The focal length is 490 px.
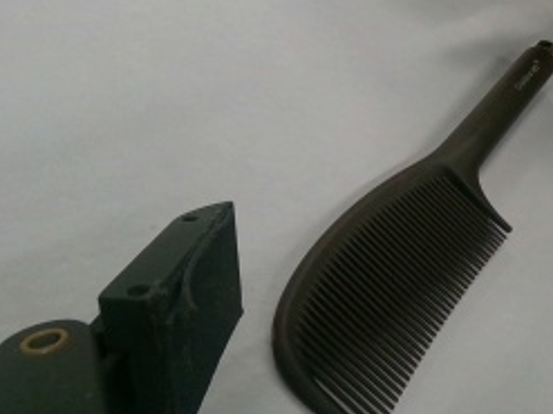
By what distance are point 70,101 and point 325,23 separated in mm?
120

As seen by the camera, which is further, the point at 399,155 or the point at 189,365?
the point at 399,155

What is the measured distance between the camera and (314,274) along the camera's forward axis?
156 millimetres

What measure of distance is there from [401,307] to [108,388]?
4.56 inches

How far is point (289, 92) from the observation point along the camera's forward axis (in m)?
0.205

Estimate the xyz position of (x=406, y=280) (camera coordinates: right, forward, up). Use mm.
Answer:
(45, 164, -26)

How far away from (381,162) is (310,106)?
1.49 inches

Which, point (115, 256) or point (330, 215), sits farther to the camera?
point (330, 215)

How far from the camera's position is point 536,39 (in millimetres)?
274

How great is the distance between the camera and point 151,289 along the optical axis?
6.8 centimetres

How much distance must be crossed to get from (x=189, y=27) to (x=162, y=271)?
0.535ft

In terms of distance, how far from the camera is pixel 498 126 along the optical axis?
20.6cm

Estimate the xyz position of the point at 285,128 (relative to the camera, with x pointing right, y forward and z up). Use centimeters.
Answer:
(0.4, 19.4, 3.1)

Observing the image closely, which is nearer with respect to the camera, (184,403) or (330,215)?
(184,403)

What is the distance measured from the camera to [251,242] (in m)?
0.165

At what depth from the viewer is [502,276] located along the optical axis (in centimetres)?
17.9

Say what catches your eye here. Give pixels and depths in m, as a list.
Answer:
- comb (388, 285): 0.161 m

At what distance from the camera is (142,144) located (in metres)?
0.177
